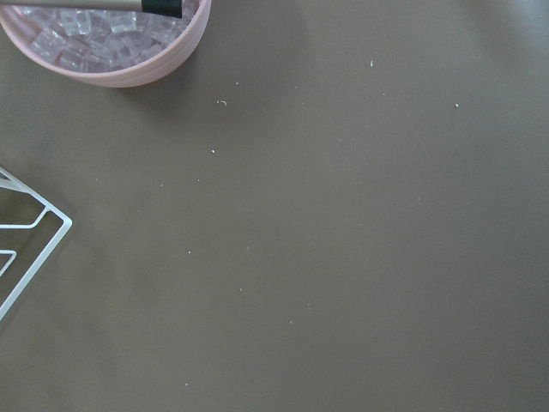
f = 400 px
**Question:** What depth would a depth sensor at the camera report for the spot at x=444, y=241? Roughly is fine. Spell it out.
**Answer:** Thirty-nine centimetres.

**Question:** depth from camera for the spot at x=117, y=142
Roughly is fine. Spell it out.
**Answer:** Forty centimetres.

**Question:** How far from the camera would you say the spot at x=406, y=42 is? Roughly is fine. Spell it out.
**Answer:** Forty-one centimetres.

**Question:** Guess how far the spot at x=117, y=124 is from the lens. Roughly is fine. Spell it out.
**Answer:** Forty centimetres.

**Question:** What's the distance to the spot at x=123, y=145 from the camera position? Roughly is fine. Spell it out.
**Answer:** Forty centimetres.

